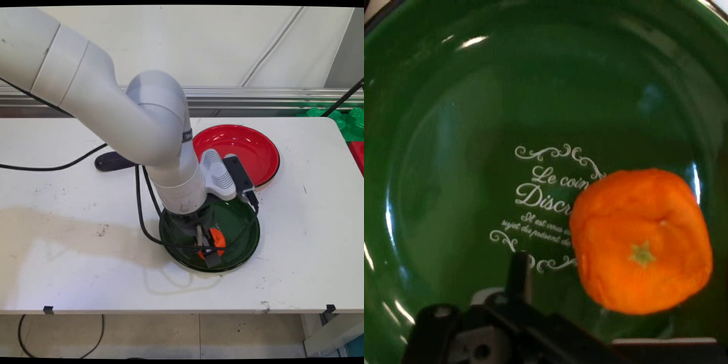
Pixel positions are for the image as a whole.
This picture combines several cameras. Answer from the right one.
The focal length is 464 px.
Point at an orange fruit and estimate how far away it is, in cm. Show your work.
Location: (641, 241)
Edges: (625, 170), (657, 312)
Span in pixels = sqrt((657 - 625)^2 + (312 - 170)^2) = 146 px
Real span ≈ 6.0 cm
Distance from the camera = focal length * real span / span in pixels = 464 * 6.0 / 146 = 19.1 cm
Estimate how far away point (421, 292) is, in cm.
23.9
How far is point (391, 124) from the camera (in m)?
0.233
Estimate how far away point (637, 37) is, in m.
0.219
